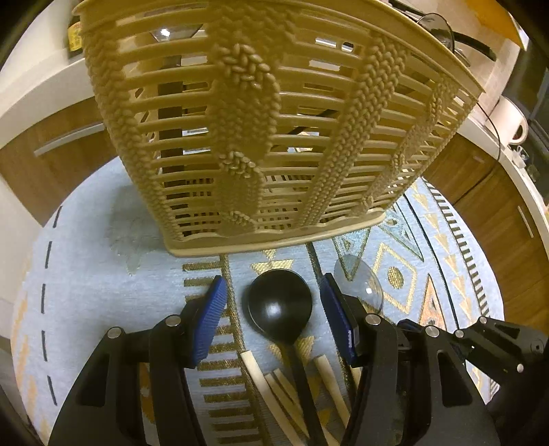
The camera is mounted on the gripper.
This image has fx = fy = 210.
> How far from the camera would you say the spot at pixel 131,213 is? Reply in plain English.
The spot at pixel 131,213 lies at roughly 14.0 centimeters from the camera.
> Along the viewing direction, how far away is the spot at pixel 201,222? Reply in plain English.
The spot at pixel 201,222 lies at roughly 11.1 centimeters from the camera.
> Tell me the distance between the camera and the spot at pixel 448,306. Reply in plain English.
The scene depth at the spot at pixel 448,306 is 14.0 centimeters.
